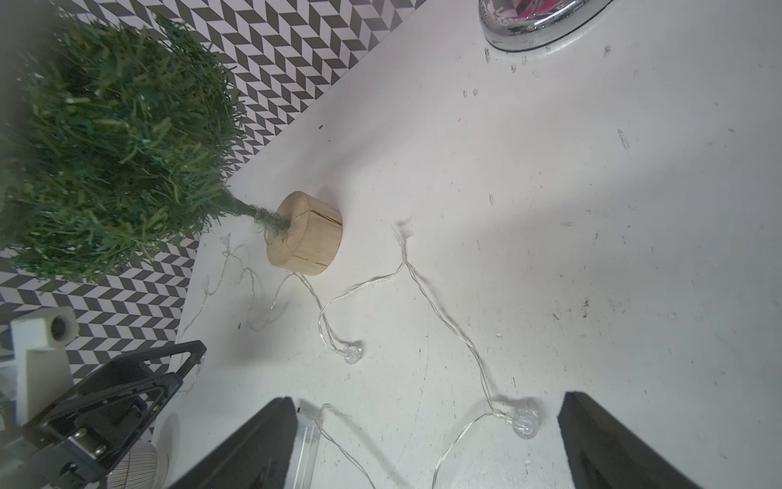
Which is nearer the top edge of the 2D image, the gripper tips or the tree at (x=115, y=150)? the tree at (x=115, y=150)
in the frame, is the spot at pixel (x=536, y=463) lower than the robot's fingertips yes
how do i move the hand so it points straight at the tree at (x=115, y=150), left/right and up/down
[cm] left 18, up 6
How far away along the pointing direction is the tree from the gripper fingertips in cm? 12
